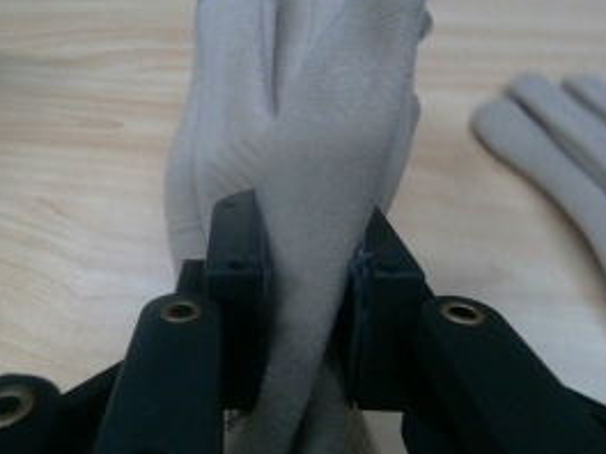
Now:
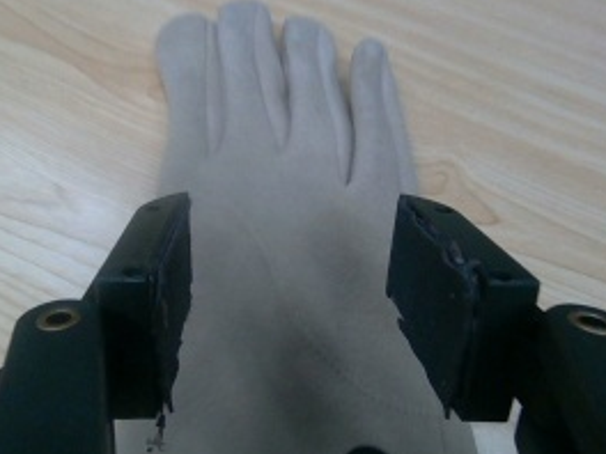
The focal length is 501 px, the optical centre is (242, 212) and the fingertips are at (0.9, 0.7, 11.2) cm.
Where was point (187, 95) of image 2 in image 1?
[549, 166]
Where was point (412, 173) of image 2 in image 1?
out of view
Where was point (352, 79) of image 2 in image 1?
out of view
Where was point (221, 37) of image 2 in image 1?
[542, 112]
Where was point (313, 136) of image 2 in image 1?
out of view
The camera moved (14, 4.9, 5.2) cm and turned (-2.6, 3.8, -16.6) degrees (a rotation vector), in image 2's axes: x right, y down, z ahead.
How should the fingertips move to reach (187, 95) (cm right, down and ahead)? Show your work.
In image 1: (549, 166)
Lens distortion: small
With the camera's turn undone = (549, 166) rotated by (2.6, -3.8, 16.6) degrees = (509, 227)
Disparity in x = 509 - 187 = 322 px
Pixels from centre = 509 - 242 = 267 px
Depth = (focal length * move right - pixels from centre * move ahead) / disparity = (501 * 14 - 267 * 5.2) / 322 = (7014 - 1388.4) / 322 = 5625.6 / 322 = 17.5 cm
Right of the camera = (x - centre x) * depth / focal length = (187 - 242) * 17.5 / 501 = -1.9 cm
Down from the camera = (y - centre y) * depth / focal length = (95 - 212) * 17.5 / 501 = -4.1 cm
From the fingertips = (right, down, depth) - fingertips = (-1.9, -4.1, 17.5) - (0.9, 0.7, 11.2) = (-2.8, -4.8, 6.3) cm
Between the fingers? no
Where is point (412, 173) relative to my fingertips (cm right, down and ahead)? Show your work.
In image 1: out of view, so can't triangulate
Depth by eye ~ 16.5 cm
Right of the camera = (x - centre x) * depth / focal length = (412 - 242) * 16.5 / 501 = 5.6 cm
Down from the camera = (y - centre y) * depth / focal length = (173 - 212) * 16.5 / 501 = -1.3 cm
From the fingertips = (right, down, depth) - fingertips = (5.6, -1.3, 16.5) - (0.9, 0.7, 11.2) = (4.7, -2.0, 5.3) cm
Between the fingers? no
